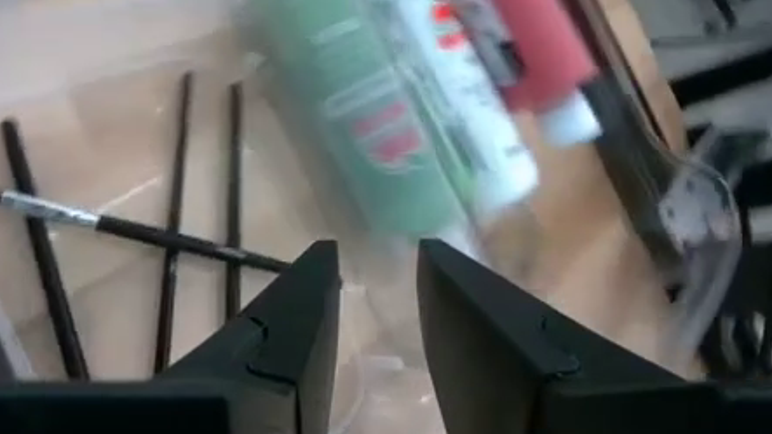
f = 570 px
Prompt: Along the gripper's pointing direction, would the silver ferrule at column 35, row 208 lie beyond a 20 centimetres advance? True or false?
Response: False.

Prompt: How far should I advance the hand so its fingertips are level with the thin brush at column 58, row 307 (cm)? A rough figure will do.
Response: The fingertips would come level with the thin brush at column 58, row 307 after a forward move of 6 centimetres.

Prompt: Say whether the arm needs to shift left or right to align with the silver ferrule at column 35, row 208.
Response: Relative to the end effector, the silver ferrule at column 35, row 208 falls on the left.

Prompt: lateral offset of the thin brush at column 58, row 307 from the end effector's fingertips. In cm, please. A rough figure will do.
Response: The TCP must translate sideways to align with the thin brush at column 58, row 307, by 10 centimetres to the left.

